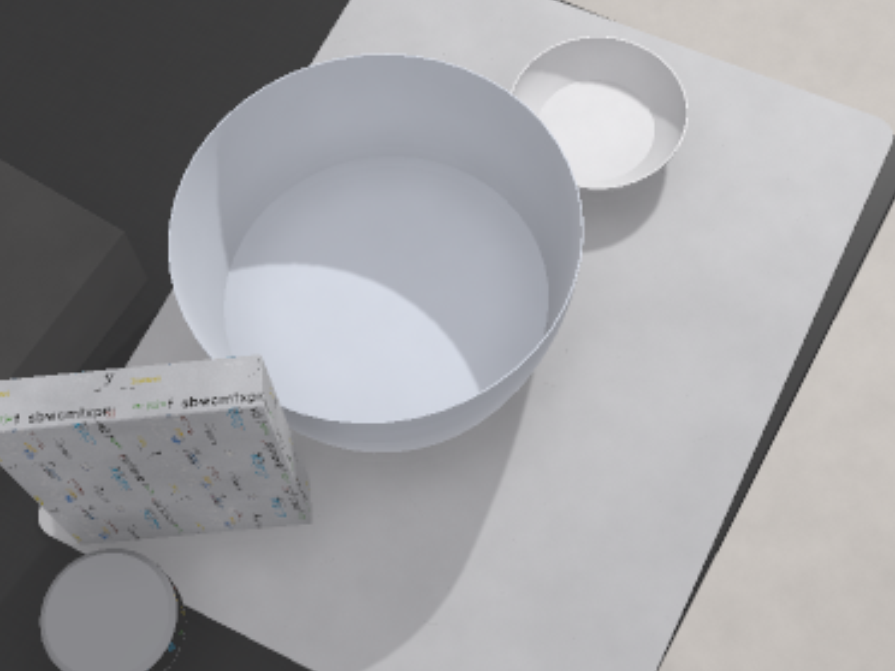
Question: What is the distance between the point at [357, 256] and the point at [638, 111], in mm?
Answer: 223

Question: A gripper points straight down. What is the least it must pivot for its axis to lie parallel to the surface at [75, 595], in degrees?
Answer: 90

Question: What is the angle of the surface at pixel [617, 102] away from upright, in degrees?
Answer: 90

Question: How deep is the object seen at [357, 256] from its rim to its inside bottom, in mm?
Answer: 97

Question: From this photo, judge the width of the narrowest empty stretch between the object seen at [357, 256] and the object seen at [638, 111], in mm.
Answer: 15

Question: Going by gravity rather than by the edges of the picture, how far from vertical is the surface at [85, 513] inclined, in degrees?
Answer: 0

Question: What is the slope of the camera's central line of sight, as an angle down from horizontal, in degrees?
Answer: 66

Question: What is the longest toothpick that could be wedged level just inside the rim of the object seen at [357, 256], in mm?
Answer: 252

